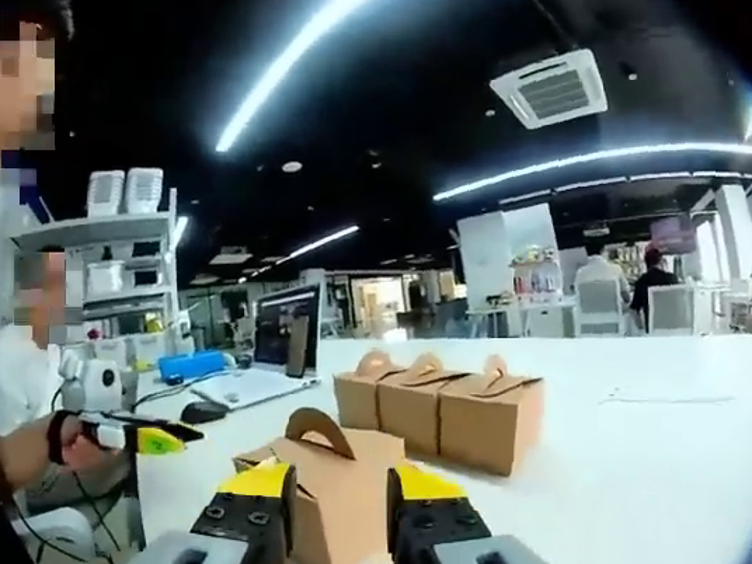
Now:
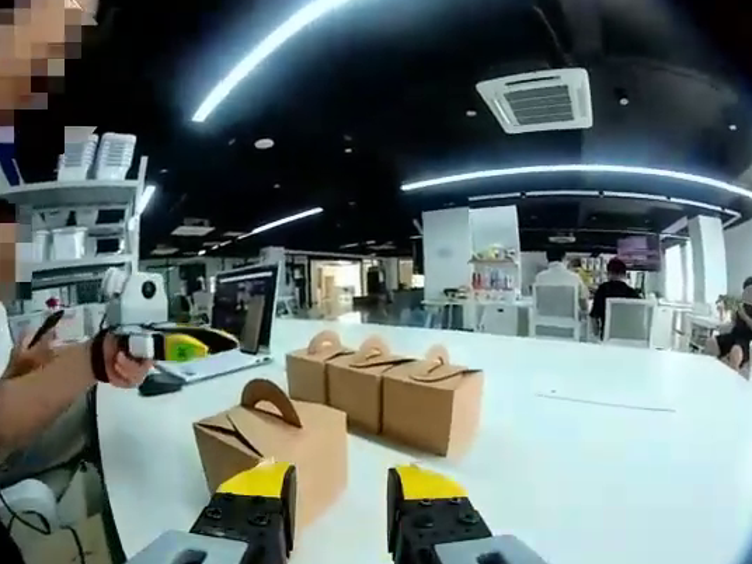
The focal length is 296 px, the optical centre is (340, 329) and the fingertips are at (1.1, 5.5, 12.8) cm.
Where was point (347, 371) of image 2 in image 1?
[399, 390]
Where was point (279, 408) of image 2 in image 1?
[329, 439]
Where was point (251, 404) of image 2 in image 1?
[297, 436]
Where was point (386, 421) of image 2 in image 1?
[444, 443]
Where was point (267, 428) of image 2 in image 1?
[315, 461]
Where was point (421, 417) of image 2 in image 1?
[483, 436]
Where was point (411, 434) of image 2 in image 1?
[472, 455]
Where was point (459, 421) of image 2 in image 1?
[522, 437]
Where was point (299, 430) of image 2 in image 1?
[352, 461]
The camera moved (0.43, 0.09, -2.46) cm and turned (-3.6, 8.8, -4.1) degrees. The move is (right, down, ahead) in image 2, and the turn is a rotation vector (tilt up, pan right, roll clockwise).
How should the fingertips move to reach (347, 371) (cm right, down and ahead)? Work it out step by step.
Match in image 1: (399, 390)
Lens distortion: small
With the camera's turn undone = (399, 390) rotated by (3.6, -8.8, 4.1) degrees = (349, 372)
Shift in x = 349 - 347 = 2 px, too small to triangulate
Depth by eye ≈ 39.0 cm
Right of the camera = (x - centre x) · depth / focal length = (347 - 340) · 39.0 / 296 = 0.9 cm
Down from the camera = (y - centre y) · depth / focal length = (371 - 329) · 39.0 / 296 = 5.5 cm
Offset = (right, down, depth) - fingertips = (0.9, 5.5, 39.0) - (1.1, 5.5, 12.8) = (-0.2, 0.0, 26.2) cm
Would closing now pinch that exact spot? no
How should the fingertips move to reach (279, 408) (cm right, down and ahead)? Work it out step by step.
Match in image 1: (329, 439)
Lens distortion: too large to triangulate
Depth by eye ≈ 22.7 cm
Right of the camera ≈ -4.9 cm
Down from the camera ≈ 6.4 cm
Offset = (right, down, depth) - fingertips = (-4.9, 6.4, 22.7) - (1.1, 5.5, 12.8) = (-6.0, 0.9, 9.9) cm
Would closing now pinch that exact spot? no
